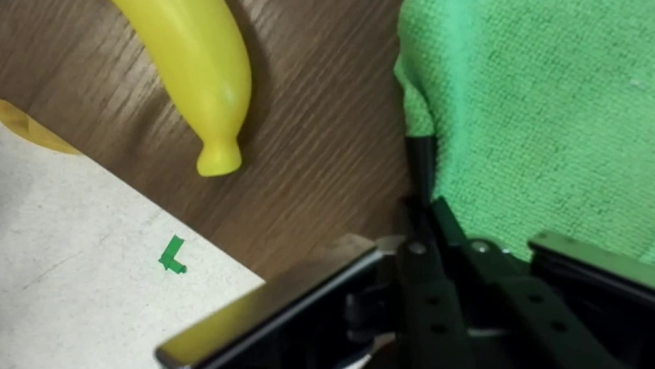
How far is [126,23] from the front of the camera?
17.7 cm

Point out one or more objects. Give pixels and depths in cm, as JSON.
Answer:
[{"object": "yellow banana", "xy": [199, 60], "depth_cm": 15.5}]

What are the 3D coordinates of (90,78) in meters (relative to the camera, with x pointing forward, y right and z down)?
(0.183, -0.091, -0.041)

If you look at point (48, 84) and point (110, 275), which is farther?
point (110, 275)

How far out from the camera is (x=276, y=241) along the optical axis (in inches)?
7.71

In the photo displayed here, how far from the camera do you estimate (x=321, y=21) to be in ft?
0.56

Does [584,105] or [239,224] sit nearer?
[584,105]

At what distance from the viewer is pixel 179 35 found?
0.15 meters

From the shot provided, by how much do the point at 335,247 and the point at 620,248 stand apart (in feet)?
0.42

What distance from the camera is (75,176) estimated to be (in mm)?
934

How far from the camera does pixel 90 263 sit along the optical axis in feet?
3.23

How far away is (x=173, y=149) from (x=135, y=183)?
0.073 ft

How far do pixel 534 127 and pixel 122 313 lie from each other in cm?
103.0

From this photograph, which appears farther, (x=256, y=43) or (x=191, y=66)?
(x=256, y=43)

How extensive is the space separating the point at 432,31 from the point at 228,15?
0.230 ft

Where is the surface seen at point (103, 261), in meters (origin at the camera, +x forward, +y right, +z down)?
(0.981, -0.462, 0.160)

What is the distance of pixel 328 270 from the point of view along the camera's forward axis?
0.378ft

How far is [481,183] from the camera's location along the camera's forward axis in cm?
17.7
